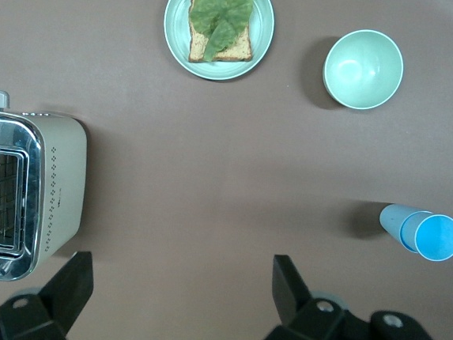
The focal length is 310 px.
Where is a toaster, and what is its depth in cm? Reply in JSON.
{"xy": [30, 153], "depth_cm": 43.4}
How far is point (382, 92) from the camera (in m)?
0.55
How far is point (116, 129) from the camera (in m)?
0.60
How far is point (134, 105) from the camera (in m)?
0.60
